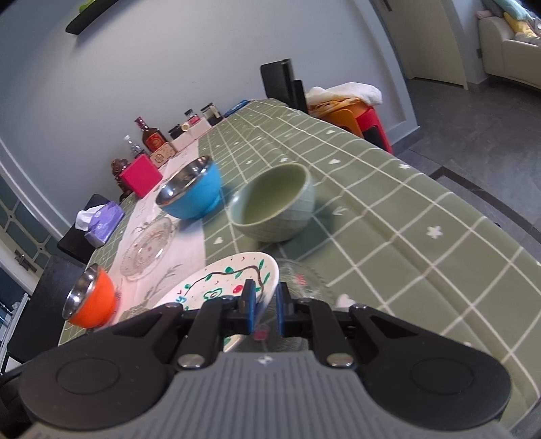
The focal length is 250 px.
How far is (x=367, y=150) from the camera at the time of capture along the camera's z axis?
323 millimetres

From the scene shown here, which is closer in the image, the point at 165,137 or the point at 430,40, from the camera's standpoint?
the point at 165,137

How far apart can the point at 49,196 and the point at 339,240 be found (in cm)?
160.2

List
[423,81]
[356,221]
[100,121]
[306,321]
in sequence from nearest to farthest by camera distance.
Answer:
[306,321] → [356,221] → [100,121] → [423,81]

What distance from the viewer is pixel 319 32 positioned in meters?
0.996

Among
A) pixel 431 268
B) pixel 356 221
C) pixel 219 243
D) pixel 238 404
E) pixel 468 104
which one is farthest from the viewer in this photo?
pixel 468 104

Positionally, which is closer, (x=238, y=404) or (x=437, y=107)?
(x=238, y=404)

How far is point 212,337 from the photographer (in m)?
0.068

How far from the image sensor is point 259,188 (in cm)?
31.2

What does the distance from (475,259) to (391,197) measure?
114 mm

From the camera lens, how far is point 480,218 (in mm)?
163

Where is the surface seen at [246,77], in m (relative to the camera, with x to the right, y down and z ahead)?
(-0.095, -0.722, 1.067)

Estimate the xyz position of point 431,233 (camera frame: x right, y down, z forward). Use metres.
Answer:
(0.142, 0.005, 0.186)

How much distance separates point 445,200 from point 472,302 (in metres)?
0.107

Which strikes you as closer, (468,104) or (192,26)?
(192,26)

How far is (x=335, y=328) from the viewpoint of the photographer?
0.073m

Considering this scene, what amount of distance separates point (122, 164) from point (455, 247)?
1.242 metres

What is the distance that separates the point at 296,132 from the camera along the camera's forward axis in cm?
49.1

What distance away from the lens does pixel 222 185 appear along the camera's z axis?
1.624ft

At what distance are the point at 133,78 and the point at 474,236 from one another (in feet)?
4.341

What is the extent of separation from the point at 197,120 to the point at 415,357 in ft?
3.876

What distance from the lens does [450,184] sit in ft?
3.488

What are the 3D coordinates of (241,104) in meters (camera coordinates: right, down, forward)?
(-0.113, -0.561, 1.059)
